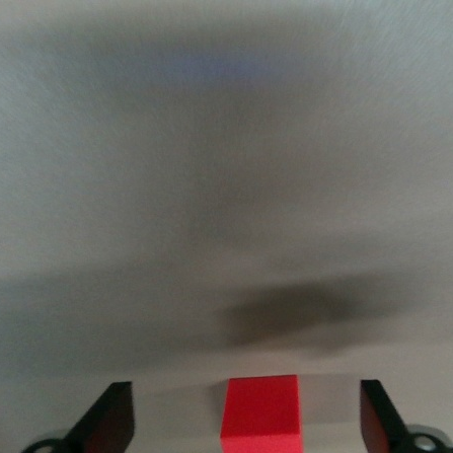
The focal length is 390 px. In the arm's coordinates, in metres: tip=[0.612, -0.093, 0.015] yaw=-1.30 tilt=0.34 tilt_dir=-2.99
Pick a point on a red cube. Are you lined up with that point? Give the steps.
Red cube: at (262, 428)
Where the gripper would land: (252, 343)
Gap right in the picture ≈ 0.006 m
Gap up in the picture ≈ -0.024 m
Picture right, in the arm's axes = (cos(yaw), sin(yaw)) = (cos(-1.30), sin(-1.30)) = (0.267, -0.964)
Picture up, in the arm's axes = (-sin(yaw), cos(yaw)) = (0.964, 0.267)
Move = gap right · picture right + gap up · picture up = 0.006 · (0.267, -0.964) + (-0.024) · (0.964, 0.267) = (-0.022, -0.012) m
New position = tip + move = (0.612, -0.093) + (-0.022, -0.012) = (0.590, -0.105) m
Length of the move = √((-0.022)² + (-0.012)²) = 0.025 m
Lined up (within 0.02 m)? 0.025 ≥ 0.02, so no
